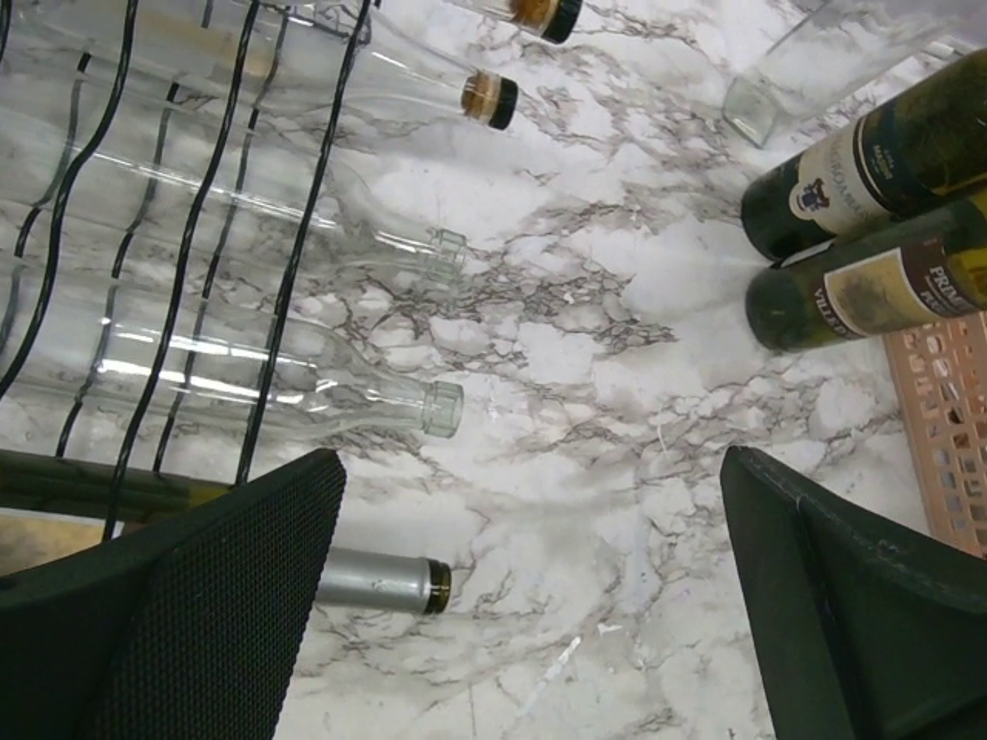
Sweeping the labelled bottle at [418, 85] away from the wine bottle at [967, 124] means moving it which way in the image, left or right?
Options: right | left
left
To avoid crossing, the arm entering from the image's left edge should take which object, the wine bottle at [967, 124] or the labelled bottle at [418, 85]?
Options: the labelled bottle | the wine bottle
the labelled bottle
